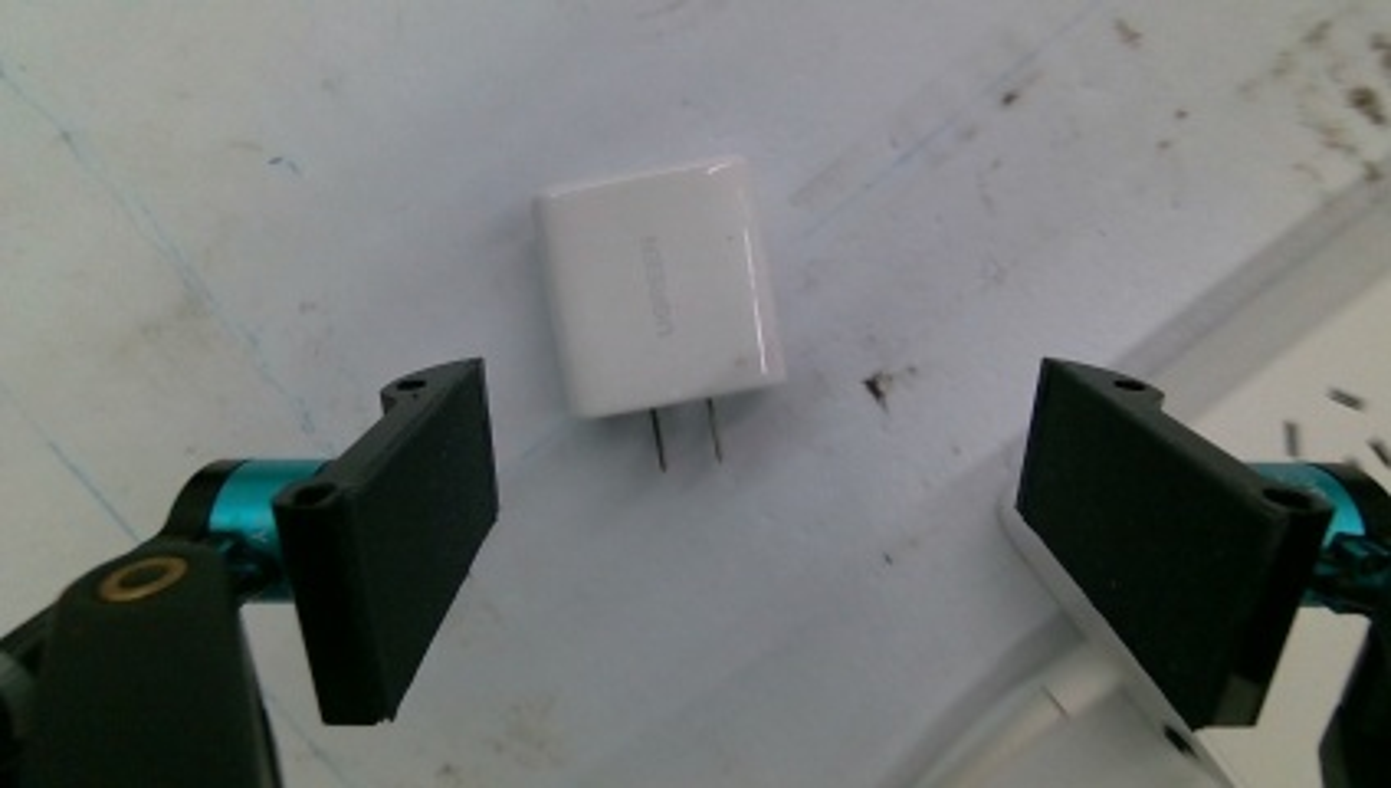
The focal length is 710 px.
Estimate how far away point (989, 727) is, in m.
0.172
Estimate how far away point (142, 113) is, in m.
0.168
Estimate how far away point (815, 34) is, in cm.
16.8
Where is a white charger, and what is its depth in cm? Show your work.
Pixel: (664, 323)
Edge pixels: (558, 336), (768, 300)
Size in pixels = sqrt((768 - 558)**2 + (336 - 300)**2) = 213 px
Real size ~ 4.4 cm
Depth = focal length * real size / size in pixels = 710 * 4.4 / 213 = 14.7 cm
